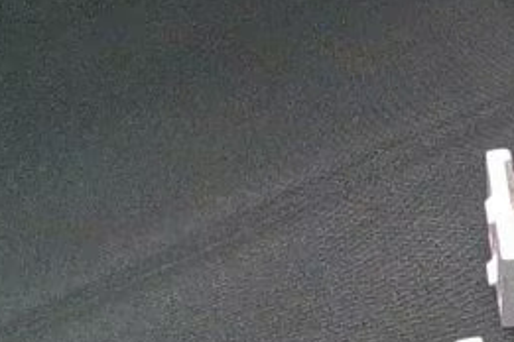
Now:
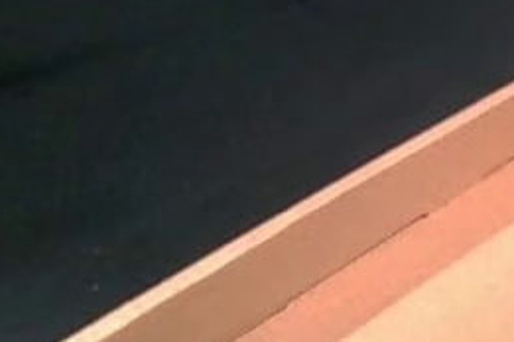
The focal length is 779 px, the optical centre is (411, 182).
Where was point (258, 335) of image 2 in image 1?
out of view
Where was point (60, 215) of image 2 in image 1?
out of view
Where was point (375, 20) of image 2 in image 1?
out of view
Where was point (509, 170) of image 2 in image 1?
out of view
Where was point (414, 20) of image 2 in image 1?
out of view
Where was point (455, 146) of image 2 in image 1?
out of view
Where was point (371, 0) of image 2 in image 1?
out of view
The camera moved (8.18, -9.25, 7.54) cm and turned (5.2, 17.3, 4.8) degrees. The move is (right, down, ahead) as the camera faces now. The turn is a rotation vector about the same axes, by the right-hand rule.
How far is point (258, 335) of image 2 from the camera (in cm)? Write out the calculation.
Match in image 1: out of view, so can't triangulate
Depth ≈ 24.6 cm
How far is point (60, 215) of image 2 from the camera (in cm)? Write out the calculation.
Match in image 1: out of view, so can't triangulate
Depth ≈ 27.2 cm
